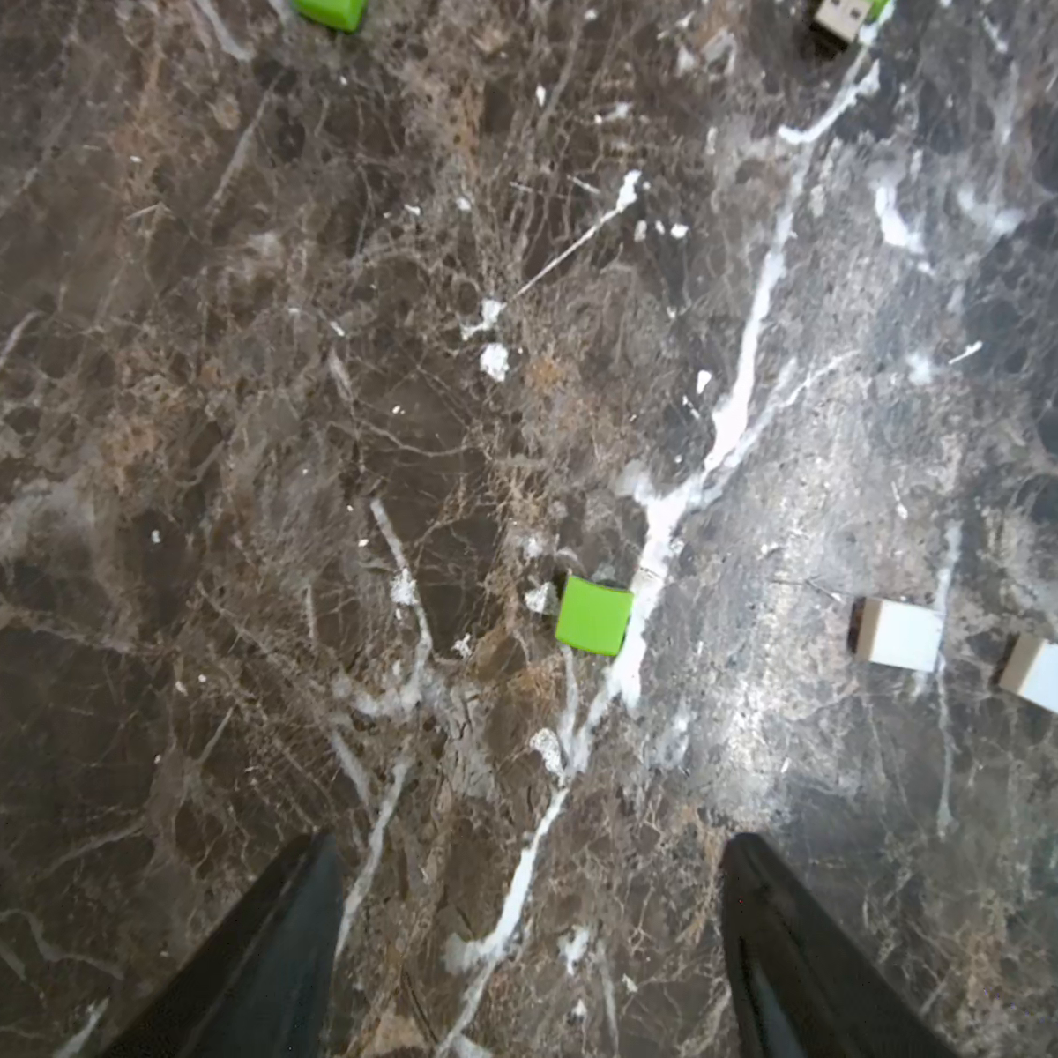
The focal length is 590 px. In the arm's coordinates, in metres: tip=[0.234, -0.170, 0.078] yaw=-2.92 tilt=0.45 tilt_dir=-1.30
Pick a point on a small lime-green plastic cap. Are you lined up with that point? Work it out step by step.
Small lime-green plastic cap: at (595, 607)
Going straight down, the gripper lands at: (532, 717)
Offset right in the picture: about 0.017 m
Offset up in the picture: about 0.030 m
Picture right, in the arm's axes = (cos(yaw), sin(yaw)) = (cos(-2.92), sin(-2.92)) = (-0.976, -0.220)
Picture up, in the arm's axes = (-sin(yaw), cos(yaw)) = (0.220, -0.976)
Move = offset right * picture right + offset up * picture up = 0.017 * (-0.976, -0.220) + 0.030 * (0.220, -0.976) = (-0.010, -0.033) m
Target = tip + move = (0.234, -0.170) + (-0.010, -0.033) = (0.224, -0.203) m
Length of the move = sqrt((-0.010)^2 + (-0.033)^2) = 0.034 m
Lined up (within 0.02 m)? 0.034 >= 0.02, so no
